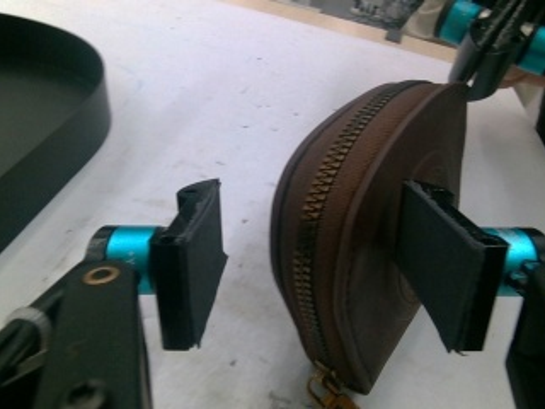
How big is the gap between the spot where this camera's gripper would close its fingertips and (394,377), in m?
0.072

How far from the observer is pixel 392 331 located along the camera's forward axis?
0.375 ft

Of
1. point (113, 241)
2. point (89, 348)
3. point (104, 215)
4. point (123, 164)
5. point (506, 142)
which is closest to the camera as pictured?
point (89, 348)

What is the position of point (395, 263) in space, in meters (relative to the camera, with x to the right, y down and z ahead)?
(0.033, 0.016, 0.099)

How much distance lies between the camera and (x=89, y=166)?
0.192 metres

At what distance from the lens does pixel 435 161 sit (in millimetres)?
112

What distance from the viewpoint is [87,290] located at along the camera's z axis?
64 mm

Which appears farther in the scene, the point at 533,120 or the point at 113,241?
the point at 533,120

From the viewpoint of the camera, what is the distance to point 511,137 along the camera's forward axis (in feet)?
0.958

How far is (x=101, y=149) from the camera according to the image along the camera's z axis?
0.203 m

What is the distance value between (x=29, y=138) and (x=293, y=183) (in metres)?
0.177

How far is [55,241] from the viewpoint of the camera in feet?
0.517

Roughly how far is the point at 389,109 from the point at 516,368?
6.3 centimetres

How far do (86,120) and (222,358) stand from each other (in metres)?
0.132

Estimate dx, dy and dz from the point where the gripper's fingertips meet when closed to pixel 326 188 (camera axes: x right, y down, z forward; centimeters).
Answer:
(0.1, -1.1, -2.9)

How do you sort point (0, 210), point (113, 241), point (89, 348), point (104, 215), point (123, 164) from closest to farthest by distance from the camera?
point (89, 348)
point (113, 241)
point (0, 210)
point (104, 215)
point (123, 164)

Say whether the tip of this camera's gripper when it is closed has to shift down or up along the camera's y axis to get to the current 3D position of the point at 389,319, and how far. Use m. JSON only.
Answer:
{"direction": "down", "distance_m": 0.027}

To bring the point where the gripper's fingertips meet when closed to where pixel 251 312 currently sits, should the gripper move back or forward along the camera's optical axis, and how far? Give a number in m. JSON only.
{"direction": "forward", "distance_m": 0.035}

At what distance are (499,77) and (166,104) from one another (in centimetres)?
19.1

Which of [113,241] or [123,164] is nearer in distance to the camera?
[113,241]

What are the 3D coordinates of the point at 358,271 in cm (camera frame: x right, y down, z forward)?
(2.0, 1.6, 8.7)

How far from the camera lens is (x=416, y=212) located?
88 millimetres

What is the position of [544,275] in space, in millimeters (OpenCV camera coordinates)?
(47, 12, 63)

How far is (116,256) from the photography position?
0.080 meters

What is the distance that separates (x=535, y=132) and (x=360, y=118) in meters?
0.295

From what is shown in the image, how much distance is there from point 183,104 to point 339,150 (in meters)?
0.184
